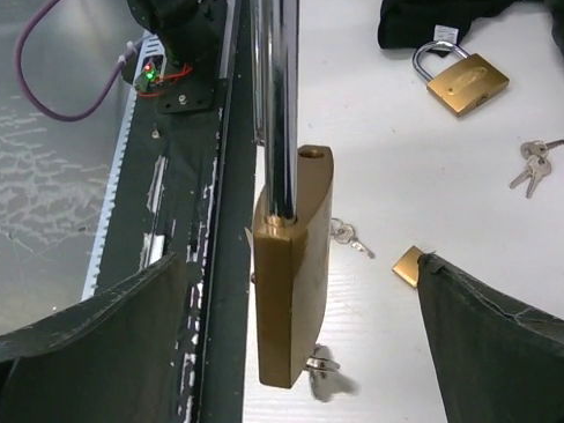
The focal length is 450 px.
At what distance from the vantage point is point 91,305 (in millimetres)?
101

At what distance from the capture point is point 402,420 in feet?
1.123

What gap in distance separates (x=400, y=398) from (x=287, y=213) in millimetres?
307

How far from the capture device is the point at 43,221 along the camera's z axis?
0.512 metres

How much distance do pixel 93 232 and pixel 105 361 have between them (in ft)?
1.420

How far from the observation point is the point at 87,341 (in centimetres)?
8.3

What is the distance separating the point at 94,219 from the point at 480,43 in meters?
0.469

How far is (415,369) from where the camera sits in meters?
0.357

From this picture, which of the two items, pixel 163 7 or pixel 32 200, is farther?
pixel 32 200

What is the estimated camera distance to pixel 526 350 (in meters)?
0.074

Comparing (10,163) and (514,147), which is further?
(10,163)

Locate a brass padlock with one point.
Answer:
(291, 268)

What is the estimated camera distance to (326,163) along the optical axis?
12.5 centimetres

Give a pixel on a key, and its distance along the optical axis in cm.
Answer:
[327,368], 37.2 cm

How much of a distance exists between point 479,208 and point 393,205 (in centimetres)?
7.8

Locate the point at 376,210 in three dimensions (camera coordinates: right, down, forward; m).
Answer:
(0.091, 0.000, 0.429)

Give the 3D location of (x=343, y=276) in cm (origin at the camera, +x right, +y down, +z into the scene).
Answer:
(5.7, 5.9, 40.7)

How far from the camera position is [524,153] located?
1.375 feet

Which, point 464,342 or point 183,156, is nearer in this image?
point 464,342
